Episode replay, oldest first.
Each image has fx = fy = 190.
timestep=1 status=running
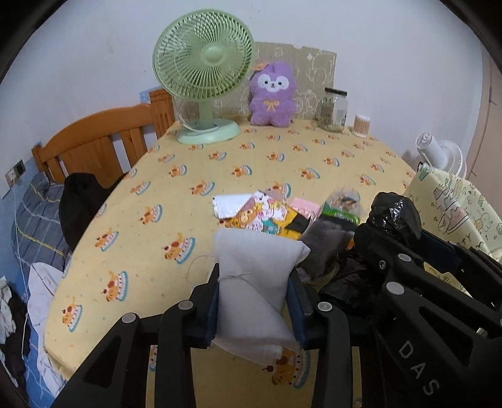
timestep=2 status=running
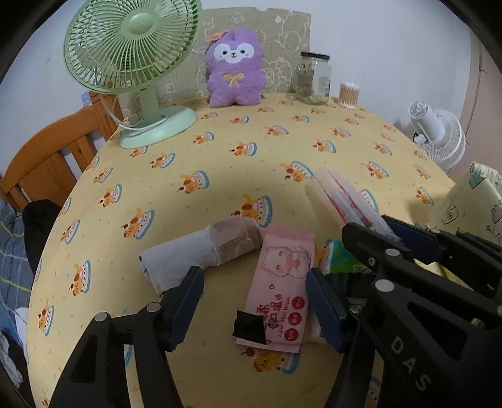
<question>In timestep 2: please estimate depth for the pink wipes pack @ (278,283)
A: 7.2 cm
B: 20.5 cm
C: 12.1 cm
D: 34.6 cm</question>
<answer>C</answer>
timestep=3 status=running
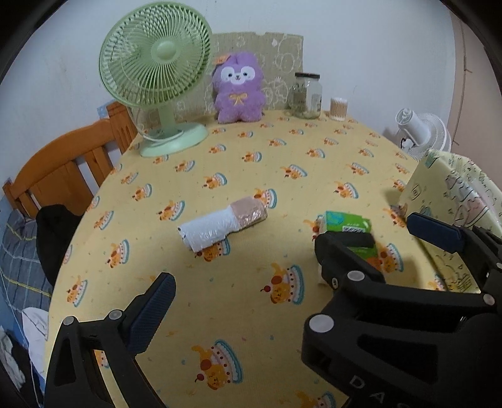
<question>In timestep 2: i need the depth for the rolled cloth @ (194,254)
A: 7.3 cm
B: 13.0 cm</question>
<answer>B</answer>
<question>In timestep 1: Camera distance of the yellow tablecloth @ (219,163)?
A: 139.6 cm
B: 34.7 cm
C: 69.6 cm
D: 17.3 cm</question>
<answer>B</answer>
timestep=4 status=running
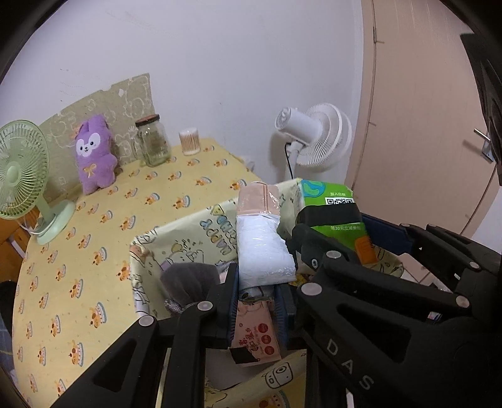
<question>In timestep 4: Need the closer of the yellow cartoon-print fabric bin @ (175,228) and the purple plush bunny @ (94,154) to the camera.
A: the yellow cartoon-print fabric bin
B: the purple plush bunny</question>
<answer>A</answer>
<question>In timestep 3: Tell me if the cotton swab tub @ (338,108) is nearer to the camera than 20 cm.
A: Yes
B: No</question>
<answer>B</answer>
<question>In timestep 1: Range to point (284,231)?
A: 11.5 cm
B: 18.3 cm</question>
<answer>B</answer>
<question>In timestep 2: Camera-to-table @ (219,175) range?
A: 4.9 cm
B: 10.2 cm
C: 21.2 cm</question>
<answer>C</answer>
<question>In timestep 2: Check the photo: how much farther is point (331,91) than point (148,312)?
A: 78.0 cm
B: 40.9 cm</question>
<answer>B</answer>
